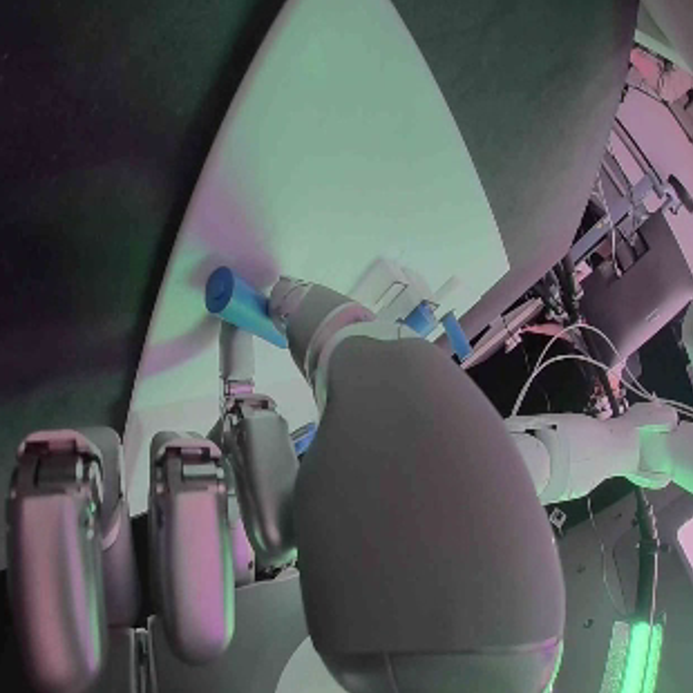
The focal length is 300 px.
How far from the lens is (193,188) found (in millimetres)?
81

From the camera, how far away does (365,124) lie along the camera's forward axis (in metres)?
0.095

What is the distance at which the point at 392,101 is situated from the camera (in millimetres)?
94

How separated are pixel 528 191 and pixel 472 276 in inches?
3.37

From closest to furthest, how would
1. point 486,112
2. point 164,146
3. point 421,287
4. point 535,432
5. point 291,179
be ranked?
1. point 164,146
2. point 291,179
3. point 486,112
4. point 421,287
5. point 535,432

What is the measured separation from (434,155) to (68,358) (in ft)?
0.555

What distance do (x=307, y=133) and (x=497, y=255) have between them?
265 mm

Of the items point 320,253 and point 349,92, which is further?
point 320,253

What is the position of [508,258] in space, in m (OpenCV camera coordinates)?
(0.199, -0.090, 0.344)

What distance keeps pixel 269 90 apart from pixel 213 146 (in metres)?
0.020

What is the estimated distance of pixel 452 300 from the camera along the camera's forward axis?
0.291 meters

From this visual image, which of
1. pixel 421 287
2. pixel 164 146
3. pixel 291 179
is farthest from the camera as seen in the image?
pixel 421 287

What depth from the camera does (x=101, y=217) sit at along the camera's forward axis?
2.57 inches

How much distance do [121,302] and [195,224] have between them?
0.125 ft

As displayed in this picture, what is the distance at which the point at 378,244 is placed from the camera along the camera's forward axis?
15.6cm

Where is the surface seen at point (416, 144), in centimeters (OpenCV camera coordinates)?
(3.0, -6.7, 11.6)

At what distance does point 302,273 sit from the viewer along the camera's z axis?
0.137 metres

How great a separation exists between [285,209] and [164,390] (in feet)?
0.309

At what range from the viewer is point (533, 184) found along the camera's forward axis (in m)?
0.222

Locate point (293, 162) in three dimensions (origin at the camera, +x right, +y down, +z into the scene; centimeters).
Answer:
(-1.5, -4.8, 9.1)

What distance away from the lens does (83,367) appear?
0.093m

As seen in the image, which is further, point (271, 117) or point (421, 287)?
point (421, 287)

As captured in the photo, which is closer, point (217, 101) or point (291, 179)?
point (217, 101)
